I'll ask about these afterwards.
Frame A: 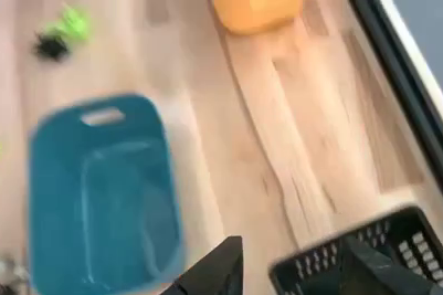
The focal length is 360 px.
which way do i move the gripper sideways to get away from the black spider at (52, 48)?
Right.
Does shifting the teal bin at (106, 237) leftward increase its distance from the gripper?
Yes.
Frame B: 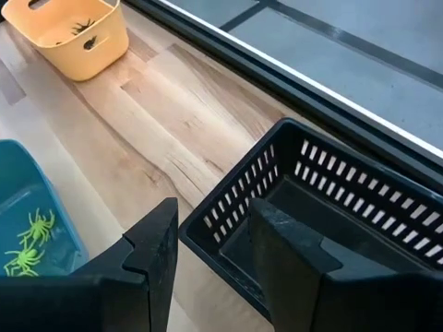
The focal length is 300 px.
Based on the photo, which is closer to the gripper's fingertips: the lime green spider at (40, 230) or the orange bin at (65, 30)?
The lime green spider.
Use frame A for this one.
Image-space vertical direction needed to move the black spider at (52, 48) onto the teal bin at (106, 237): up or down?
Down.
